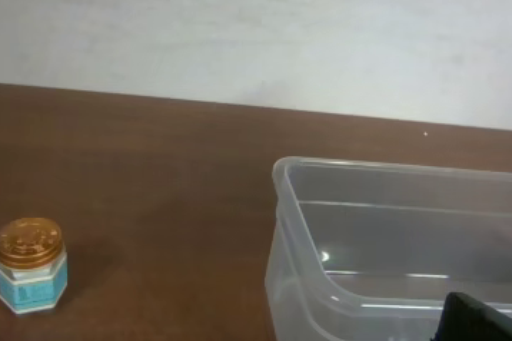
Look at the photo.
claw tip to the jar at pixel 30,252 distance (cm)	21.3
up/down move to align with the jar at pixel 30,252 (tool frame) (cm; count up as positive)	-10.1
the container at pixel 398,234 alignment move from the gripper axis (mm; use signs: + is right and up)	[136, -134]
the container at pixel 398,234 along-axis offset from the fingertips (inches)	8.6
